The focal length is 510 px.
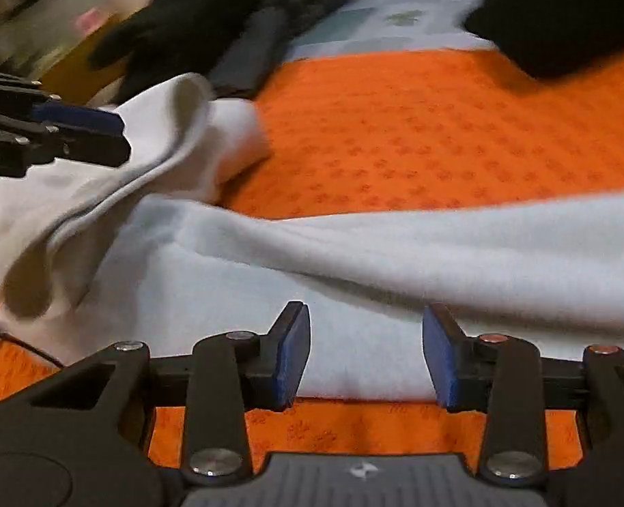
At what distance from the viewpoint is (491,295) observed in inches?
8.91

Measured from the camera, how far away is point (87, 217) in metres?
0.32

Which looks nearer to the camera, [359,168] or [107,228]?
[107,228]

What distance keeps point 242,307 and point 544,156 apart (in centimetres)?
22.6

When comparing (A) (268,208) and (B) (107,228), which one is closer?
(B) (107,228)

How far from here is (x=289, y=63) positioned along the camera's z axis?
1.990ft

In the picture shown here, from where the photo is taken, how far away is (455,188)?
0.34 meters

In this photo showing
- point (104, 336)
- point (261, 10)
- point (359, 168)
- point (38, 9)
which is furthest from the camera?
point (38, 9)

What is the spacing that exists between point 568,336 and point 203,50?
51.8 cm

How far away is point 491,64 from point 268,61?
0.28 metres

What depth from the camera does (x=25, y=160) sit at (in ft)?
0.74

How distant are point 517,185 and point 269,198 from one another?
19.9cm

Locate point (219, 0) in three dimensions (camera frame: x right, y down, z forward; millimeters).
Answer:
(-124, -314, 582)

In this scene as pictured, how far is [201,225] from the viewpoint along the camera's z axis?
12.79 inches

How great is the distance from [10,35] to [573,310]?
16.506 ft

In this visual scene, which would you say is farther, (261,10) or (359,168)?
(261,10)

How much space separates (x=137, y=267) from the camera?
328 mm

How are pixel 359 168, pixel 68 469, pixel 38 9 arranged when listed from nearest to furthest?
1. pixel 68 469
2. pixel 359 168
3. pixel 38 9

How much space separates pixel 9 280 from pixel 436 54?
439 mm

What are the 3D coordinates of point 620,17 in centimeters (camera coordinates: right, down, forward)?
(24.9, -18.8, 32.7)

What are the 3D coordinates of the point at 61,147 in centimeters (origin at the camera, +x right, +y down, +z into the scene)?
(-13.7, -5.3, 25.0)

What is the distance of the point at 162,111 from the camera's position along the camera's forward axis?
35.7 cm

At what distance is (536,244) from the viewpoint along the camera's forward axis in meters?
0.25
